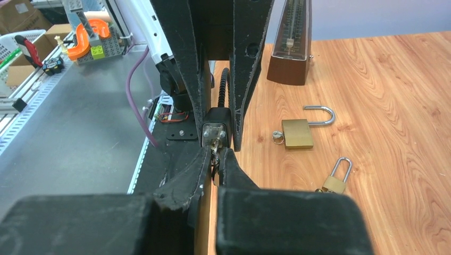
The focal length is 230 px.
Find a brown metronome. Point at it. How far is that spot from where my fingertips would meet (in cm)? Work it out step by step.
Where the fingertips would meet: pixel (214, 153), depth ≈ 14.9 cm
Brown metronome: pixel (292, 57), depth ≈ 50.5 cm
Ahead = object depth - fingertip depth = 50.5 - 14.9 = 35.6 cm
Right of the fingertips ≈ 15.9 cm
Down from the fingertips ≈ -17.1 cm
Total distance = √(ahead² + right² + down²) = √(35.6² + 15.9² + (-17.1)²) = 42.6 cm
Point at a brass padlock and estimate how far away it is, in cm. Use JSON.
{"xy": [334, 185], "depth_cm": 37.4}
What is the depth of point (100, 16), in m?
0.749
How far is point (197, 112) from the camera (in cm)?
16.1
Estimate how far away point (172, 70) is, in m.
0.403
